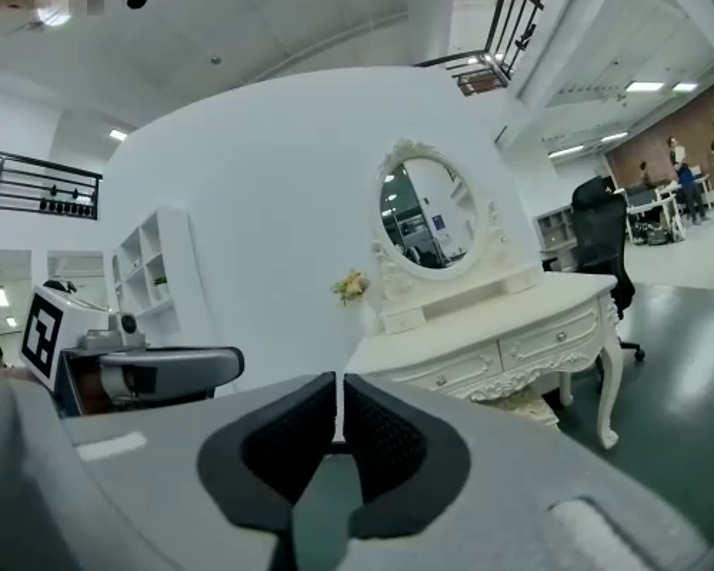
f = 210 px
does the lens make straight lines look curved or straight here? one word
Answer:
Curved
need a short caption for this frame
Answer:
Gripper facing a white vanity table
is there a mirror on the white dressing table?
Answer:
Yes, an oval one
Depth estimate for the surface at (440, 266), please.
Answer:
39.0 inches
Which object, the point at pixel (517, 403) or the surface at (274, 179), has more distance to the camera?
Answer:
the surface at (274, 179)
